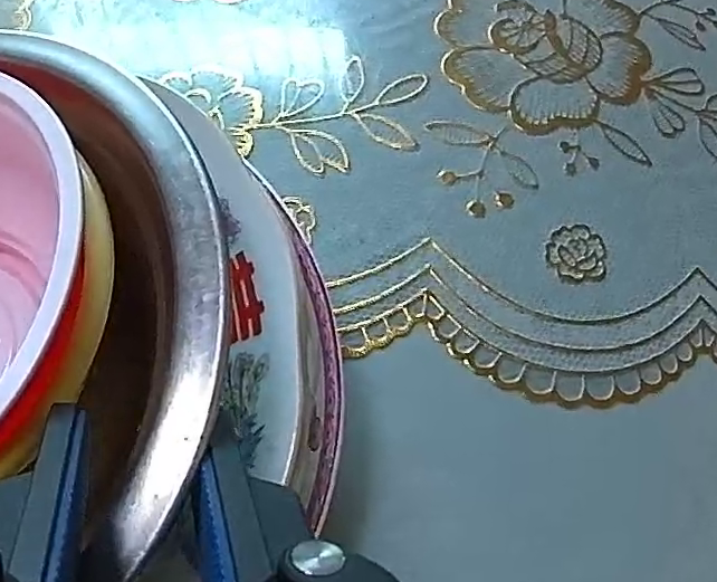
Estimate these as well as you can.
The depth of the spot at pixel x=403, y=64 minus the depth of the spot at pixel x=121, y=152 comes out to 0.106 m.
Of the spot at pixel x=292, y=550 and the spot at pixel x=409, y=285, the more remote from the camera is the spot at pixel x=409, y=285.
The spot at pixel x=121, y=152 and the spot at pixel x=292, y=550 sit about 0.091 m from each other.
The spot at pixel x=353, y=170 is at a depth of 0.220 m.
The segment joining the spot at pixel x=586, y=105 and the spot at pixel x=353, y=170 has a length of 0.089 m.
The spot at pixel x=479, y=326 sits 0.194 m from the camera.
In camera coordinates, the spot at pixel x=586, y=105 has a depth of 0.230 m.
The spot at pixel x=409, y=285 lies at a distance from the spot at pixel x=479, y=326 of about 0.024 m.
